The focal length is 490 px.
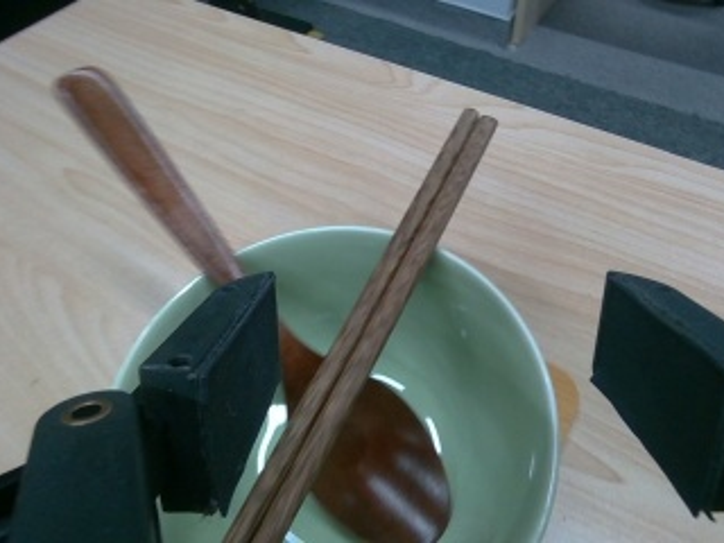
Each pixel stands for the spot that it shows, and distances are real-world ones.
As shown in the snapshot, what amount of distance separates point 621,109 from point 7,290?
1.30 meters

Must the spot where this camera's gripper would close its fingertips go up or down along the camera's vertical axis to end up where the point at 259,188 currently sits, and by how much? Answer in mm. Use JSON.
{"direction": "up", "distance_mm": 52}

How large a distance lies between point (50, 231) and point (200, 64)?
0.513ft

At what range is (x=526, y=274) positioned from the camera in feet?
0.75

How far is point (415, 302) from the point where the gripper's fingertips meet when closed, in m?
0.06

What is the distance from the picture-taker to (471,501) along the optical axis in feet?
0.51

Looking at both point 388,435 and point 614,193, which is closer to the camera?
point 388,435

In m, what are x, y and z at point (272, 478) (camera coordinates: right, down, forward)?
(-0.021, 0.049, 0.117)

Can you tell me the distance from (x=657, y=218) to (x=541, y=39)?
4.408 feet

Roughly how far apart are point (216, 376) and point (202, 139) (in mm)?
265

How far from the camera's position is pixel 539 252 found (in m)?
0.24

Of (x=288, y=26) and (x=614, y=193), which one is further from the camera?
(x=288, y=26)

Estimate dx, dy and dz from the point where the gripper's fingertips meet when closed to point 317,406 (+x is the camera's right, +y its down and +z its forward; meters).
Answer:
(-0.028, 0.028, 0.014)

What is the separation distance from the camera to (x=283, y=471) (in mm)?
118

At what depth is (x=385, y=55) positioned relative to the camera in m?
1.37

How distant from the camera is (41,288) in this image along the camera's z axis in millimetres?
249

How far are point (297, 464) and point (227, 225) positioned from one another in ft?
0.56

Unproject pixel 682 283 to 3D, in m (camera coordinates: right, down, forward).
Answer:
(0.150, 0.006, 0.219)

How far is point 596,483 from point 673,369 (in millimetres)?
125

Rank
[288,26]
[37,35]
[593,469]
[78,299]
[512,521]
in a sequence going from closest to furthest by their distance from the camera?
[512,521], [593,469], [78,299], [37,35], [288,26]

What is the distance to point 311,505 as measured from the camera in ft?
0.58

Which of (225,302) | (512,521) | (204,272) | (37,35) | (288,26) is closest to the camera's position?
(225,302)

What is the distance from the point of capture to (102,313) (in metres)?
0.24

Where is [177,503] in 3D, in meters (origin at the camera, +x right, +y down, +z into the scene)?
(-0.026, 0.033, 0.071)

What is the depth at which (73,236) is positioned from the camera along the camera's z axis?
0.879ft

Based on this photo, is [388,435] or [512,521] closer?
[512,521]

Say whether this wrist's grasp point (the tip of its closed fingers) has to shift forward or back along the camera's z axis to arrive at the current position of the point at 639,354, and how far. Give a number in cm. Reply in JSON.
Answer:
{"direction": "back", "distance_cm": 2.9}
